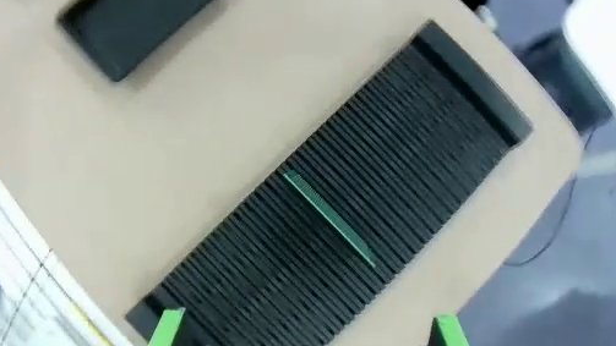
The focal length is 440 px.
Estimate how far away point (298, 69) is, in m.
0.501
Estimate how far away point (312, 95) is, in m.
0.500
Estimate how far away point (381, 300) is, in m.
0.489
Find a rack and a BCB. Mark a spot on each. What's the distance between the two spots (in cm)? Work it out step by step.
Rack: pixel (402, 141), depth: about 48.3 cm
BCB: pixel (328, 217), depth: about 46.9 cm
Difference across the image: about 11.9 cm
Depth difference = 48.3 - 46.9 = 1.4 cm
Straight-line distance = sqrt(difference across the image^2 + depth difference^2) = sqrt(11.9^2 + 1.4^2) = 12.0 cm
